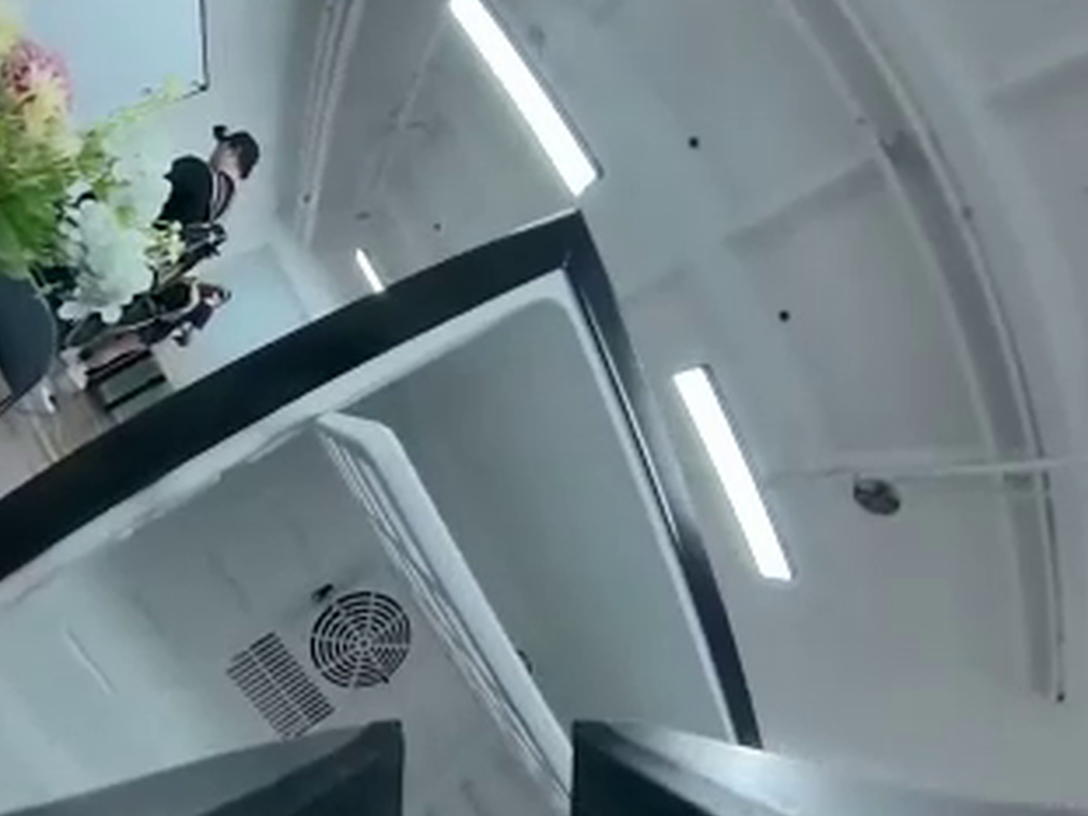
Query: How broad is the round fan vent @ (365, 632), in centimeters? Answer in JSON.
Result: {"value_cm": 7.5}
